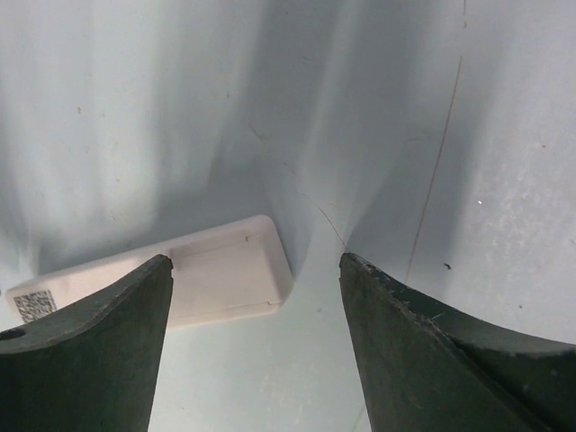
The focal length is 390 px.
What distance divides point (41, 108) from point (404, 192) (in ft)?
0.547

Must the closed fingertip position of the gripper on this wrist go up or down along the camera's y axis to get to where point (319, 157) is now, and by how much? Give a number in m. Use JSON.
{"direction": "up", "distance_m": 0.039}

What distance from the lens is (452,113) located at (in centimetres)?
12.8

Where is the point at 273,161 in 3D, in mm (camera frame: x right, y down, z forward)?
(-6, -21, 149)

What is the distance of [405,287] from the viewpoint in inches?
4.31

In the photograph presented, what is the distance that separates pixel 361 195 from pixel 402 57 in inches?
1.88

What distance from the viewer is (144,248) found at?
15.8 cm

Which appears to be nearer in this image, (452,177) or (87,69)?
(452,177)

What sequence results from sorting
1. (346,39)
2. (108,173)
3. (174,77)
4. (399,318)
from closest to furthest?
(399,318), (346,39), (174,77), (108,173)

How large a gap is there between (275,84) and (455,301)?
0.101m

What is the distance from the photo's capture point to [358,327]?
0.125 m

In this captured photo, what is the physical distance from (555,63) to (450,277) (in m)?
0.073

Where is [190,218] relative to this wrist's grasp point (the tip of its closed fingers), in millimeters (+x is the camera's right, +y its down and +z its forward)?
(-30, -17, 16)

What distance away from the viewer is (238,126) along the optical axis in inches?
5.88

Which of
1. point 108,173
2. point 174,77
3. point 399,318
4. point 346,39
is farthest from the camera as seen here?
point 108,173

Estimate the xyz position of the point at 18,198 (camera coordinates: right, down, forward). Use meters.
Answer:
(-0.142, -0.009, 0.192)

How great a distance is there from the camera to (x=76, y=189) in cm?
18.0

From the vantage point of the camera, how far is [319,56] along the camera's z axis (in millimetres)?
135

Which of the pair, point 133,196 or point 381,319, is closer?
point 381,319

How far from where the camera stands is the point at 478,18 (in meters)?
0.120

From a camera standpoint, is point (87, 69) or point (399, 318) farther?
point (87, 69)

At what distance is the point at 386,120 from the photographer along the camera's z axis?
5.28 inches

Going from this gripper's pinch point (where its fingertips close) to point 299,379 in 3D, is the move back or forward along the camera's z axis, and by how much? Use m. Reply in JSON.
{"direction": "forward", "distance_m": 0.020}

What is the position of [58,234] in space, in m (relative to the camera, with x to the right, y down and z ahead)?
(-0.118, 0.010, 0.190)

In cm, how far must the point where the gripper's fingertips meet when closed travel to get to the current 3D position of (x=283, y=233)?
1.6

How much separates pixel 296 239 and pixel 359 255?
0.025 meters

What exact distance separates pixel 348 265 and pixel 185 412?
0.123 metres
